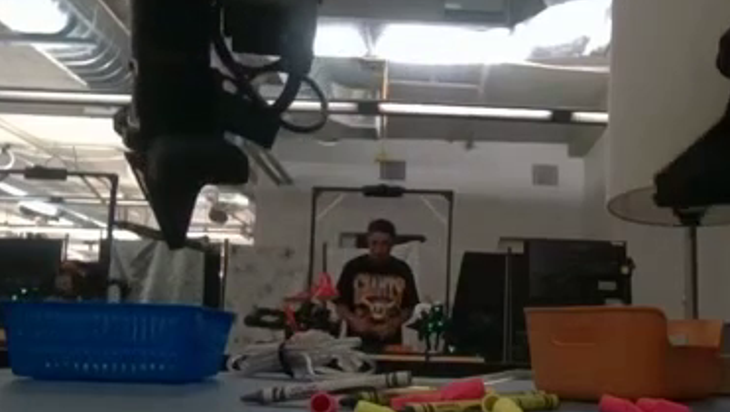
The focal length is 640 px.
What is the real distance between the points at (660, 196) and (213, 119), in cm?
33.8
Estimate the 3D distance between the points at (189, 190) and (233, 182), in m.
0.080
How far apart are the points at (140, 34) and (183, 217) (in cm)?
14.0
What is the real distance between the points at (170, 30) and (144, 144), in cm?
9.8
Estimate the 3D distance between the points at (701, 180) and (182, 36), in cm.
37.2
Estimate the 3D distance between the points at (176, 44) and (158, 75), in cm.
2.6
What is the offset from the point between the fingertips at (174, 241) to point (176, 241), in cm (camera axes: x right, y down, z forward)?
0.4, 0.0, -0.6
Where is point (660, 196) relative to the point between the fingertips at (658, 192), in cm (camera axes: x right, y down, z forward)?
0.6, 0.1, 1.4
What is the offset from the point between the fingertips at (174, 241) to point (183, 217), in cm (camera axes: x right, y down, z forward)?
1.5, -1.8, -1.6
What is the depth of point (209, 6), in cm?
47.1
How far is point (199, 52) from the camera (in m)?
0.474
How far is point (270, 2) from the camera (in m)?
0.468
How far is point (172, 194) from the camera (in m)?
0.507
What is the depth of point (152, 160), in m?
0.438
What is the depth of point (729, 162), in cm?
40.2
